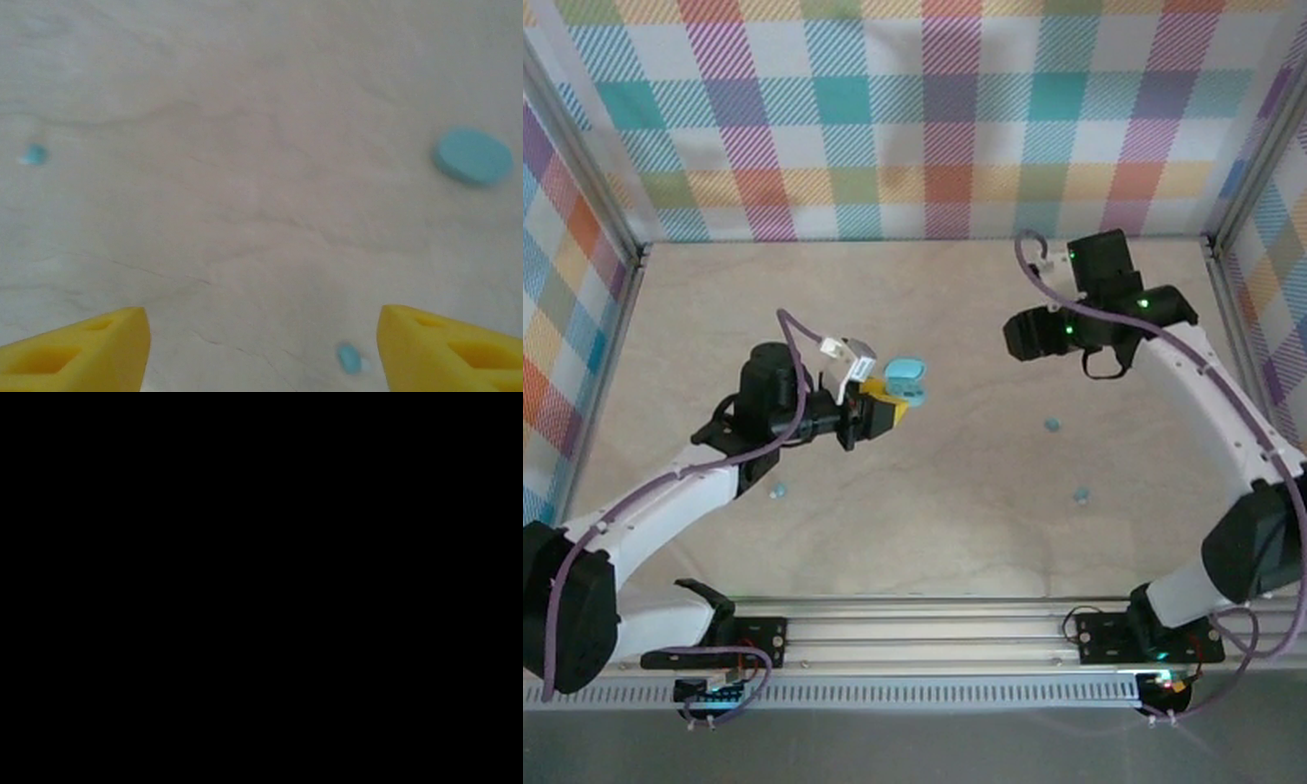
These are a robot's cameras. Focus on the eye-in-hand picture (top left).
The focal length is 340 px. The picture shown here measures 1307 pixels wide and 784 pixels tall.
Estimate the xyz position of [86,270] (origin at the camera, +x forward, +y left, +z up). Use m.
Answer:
(0.338, 0.175, -0.075)

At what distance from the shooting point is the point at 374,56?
0.35 meters

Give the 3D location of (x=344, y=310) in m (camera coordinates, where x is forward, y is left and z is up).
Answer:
(0.297, -0.073, -0.100)

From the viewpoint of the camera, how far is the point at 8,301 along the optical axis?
0.34m

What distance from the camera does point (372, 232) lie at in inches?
12.16

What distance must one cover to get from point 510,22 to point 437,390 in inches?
15.80

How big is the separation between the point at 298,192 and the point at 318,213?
0.092 feet

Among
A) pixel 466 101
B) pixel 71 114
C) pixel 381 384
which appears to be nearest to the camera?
pixel 381 384

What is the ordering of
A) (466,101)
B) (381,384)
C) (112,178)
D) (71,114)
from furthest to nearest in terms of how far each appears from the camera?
1. (71,114)
2. (112,178)
3. (466,101)
4. (381,384)

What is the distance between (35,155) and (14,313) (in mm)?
167

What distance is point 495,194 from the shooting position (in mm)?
302

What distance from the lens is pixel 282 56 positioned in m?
0.36

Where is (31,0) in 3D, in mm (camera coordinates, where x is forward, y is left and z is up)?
(430, 295, 251)

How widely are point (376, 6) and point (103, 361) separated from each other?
15.92 inches

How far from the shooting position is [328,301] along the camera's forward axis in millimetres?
301

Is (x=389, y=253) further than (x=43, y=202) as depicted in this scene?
No

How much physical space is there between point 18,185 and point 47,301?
0.14 meters

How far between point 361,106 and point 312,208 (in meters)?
0.11

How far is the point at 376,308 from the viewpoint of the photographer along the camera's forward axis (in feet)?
0.97

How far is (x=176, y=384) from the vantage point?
0.992ft

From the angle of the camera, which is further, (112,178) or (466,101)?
(112,178)

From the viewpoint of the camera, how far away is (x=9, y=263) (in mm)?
351

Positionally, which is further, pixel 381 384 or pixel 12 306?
pixel 12 306
